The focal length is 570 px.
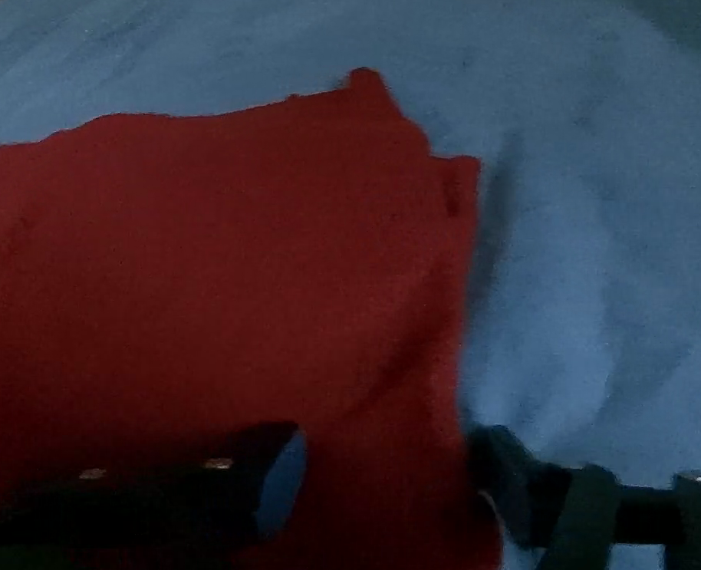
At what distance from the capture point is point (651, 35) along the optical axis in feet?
0.902

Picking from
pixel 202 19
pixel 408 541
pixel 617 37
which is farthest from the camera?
pixel 202 19

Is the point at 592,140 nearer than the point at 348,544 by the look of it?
No

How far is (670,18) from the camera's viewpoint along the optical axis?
0.292 m

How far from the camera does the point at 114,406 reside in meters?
0.146

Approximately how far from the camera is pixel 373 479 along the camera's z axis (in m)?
0.127

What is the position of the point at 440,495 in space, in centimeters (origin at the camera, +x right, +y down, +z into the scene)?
(2.0, 4.8, 12.3)

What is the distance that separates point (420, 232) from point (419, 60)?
0.493 ft

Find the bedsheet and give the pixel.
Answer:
(688,216)

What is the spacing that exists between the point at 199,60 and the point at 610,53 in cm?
25.3

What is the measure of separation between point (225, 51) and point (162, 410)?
28.7cm

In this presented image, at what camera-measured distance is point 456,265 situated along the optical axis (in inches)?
6.46

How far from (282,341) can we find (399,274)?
0.037m

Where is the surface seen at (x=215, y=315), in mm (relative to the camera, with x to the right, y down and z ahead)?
(-38, 8, 160)

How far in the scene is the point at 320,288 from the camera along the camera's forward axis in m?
0.160

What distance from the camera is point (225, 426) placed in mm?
139

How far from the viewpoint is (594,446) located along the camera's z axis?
136 millimetres

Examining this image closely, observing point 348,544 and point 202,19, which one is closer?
point 348,544
